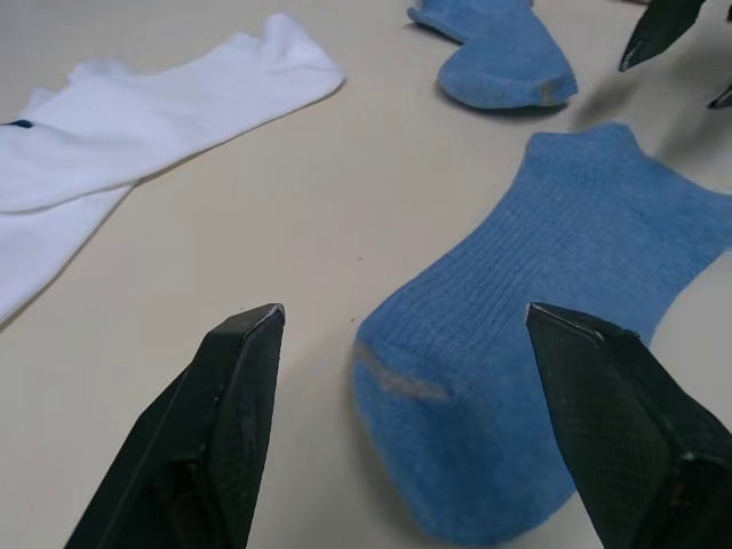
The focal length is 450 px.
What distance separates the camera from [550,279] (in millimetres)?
169

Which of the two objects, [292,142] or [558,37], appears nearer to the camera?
[292,142]

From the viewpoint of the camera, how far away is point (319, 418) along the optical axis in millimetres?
142

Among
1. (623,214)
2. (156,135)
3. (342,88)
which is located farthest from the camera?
(342,88)

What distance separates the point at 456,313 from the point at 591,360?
0.275ft

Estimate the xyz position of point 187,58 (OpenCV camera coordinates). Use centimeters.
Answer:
(-11.8, -14.4, 30.3)

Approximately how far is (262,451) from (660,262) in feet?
0.558

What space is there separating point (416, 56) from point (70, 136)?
214 millimetres

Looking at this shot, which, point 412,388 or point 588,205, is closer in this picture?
point 412,388

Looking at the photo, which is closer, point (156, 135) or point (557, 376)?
point (557, 376)

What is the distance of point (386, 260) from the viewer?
0.185 meters

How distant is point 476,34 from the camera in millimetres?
302

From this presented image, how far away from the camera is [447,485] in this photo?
125 mm

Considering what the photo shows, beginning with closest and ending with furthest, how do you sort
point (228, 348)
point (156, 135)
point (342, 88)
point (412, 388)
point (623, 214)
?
point (228, 348)
point (412, 388)
point (623, 214)
point (156, 135)
point (342, 88)

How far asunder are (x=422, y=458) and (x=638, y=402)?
0.252 feet

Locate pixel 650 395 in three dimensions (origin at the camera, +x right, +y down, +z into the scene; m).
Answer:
(0.041, 0.017, 0.064)

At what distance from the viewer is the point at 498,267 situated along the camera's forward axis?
0.174 metres

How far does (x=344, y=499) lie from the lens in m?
0.125

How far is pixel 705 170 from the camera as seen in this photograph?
0.737 feet

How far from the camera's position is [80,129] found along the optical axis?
0.231 metres

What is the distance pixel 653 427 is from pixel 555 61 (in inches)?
10.25

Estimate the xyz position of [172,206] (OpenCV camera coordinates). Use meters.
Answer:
(-0.088, -0.031, 0.210)

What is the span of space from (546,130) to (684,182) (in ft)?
0.235
